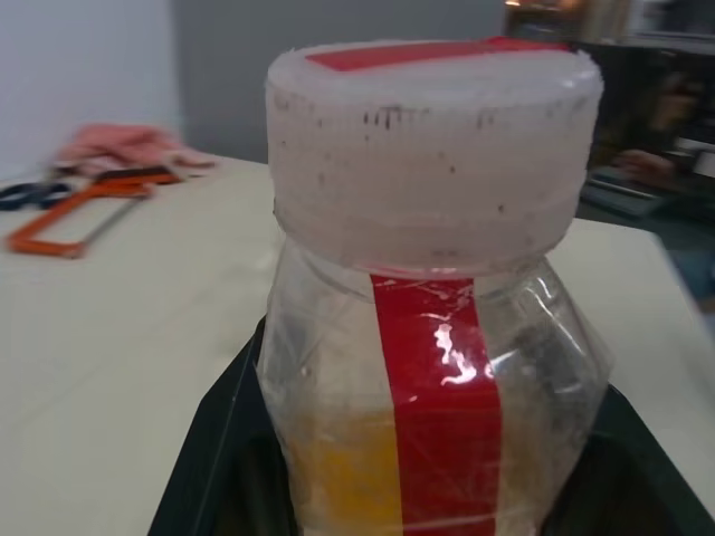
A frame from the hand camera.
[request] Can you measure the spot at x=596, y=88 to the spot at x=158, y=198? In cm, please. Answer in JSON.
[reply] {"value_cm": 54.7}
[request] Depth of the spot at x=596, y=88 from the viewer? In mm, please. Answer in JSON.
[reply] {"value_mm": 61}
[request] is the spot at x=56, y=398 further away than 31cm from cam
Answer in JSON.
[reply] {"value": false}
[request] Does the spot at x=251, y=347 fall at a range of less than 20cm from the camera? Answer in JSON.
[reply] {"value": true}
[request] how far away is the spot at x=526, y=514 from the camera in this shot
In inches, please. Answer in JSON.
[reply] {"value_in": 2.5}
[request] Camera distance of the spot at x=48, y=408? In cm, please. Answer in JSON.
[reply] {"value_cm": 23.5}
